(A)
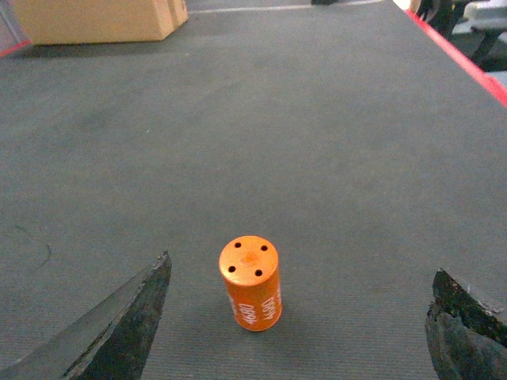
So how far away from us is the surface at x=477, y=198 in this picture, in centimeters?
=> 38.1 cm
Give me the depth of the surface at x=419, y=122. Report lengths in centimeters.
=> 52.3 cm
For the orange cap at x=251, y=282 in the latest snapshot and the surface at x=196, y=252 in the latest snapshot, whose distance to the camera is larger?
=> the surface at x=196, y=252 in the latest snapshot
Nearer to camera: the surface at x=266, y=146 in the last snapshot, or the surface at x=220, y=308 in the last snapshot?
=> the surface at x=220, y=308 in the last snapshot
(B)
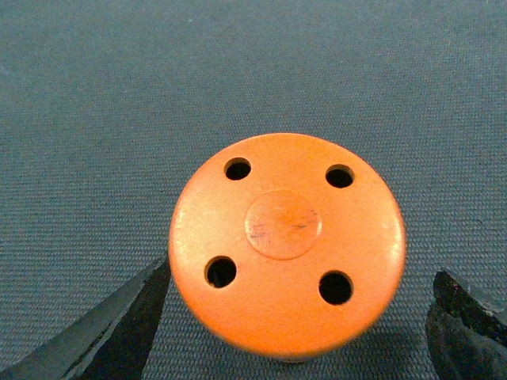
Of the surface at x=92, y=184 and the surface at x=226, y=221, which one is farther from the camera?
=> the surface at x=92, y=184
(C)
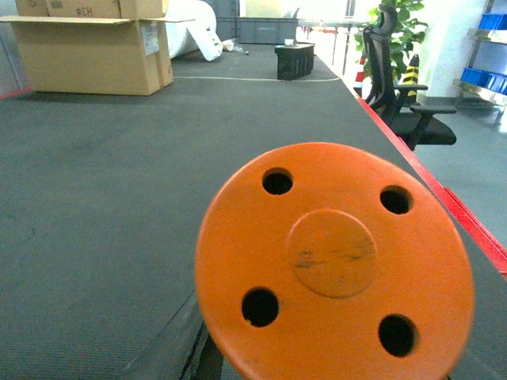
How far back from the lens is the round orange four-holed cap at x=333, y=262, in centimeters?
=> 7.3 cm
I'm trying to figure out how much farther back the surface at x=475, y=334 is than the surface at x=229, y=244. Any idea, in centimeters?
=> 24.8 cm
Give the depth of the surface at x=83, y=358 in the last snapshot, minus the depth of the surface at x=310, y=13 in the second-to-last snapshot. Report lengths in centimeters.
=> 6.3 cm
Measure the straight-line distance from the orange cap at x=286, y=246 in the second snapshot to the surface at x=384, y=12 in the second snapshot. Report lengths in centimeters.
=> 23.8 cm
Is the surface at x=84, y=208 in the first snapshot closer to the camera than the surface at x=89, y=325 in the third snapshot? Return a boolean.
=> false
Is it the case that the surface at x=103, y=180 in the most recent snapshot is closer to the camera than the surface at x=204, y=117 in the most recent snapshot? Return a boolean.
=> true
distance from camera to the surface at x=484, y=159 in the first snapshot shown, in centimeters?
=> 43.7 cm
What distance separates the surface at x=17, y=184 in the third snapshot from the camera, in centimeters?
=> 59.2 cm
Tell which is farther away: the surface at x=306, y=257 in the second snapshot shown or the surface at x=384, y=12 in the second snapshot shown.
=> the surface at x=384, y=12 in the second snapshot shown
